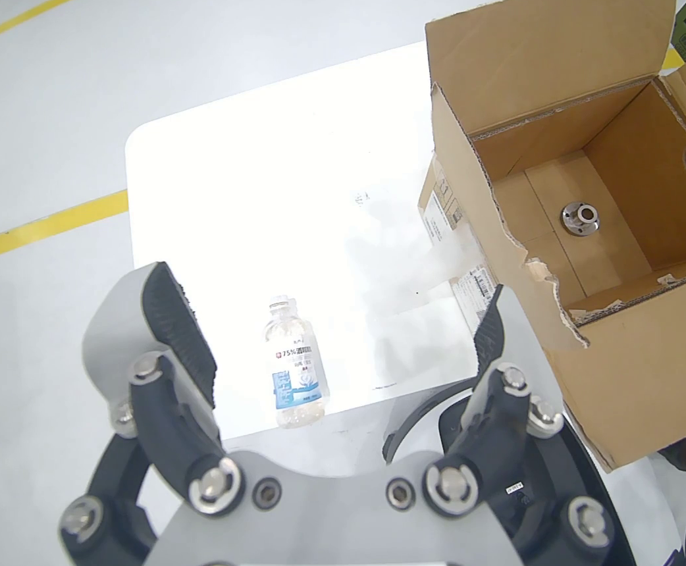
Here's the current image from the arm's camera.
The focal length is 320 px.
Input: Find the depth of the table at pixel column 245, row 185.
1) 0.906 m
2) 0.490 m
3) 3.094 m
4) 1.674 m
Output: 2
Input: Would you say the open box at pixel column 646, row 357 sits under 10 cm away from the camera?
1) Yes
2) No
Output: 2
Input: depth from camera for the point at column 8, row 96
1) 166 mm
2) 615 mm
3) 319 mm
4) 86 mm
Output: 2
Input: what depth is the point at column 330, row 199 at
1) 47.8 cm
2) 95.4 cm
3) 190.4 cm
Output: 1
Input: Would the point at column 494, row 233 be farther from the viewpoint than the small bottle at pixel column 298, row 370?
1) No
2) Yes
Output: 1
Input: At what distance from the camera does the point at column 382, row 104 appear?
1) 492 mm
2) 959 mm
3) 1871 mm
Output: 1
